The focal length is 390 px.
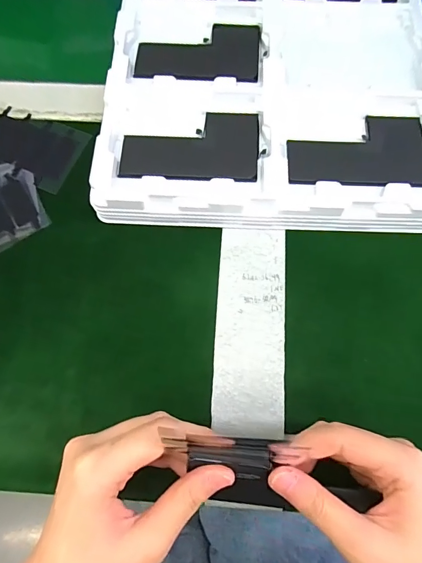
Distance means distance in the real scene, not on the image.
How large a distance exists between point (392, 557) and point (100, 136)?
321mm

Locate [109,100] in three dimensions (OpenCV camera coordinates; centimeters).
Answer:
(-8.3, -14.8, 31.7)

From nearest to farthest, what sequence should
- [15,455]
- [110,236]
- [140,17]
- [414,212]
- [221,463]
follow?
[221,463], [15,455], [414,212], [110,236], [140,17]

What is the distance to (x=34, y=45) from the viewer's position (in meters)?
0.559

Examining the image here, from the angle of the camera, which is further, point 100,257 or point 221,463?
point 100,257

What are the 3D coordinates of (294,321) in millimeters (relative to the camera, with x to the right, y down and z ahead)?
(61, 29, 285)

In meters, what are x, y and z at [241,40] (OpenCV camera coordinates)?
(0.027, -0.216, 0.348)

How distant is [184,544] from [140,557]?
0.832 feet

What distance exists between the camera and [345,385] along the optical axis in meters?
0.272

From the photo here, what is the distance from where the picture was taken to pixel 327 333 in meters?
0.283

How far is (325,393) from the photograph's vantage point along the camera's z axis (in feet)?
0.885

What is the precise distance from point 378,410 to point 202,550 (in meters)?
0.255

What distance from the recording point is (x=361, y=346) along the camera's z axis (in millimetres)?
281

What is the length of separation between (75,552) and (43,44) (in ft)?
2.062

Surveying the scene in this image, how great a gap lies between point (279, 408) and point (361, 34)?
1.075ft

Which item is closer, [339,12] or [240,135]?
[240,135]

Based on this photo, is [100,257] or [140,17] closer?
[100,257]

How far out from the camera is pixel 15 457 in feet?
0.843

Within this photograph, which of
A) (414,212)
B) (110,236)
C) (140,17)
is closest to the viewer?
(414,212)

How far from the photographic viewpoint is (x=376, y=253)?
302mm

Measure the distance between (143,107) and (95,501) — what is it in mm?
281

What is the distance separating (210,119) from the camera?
318 millimetres

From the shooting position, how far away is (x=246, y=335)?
28.3cm
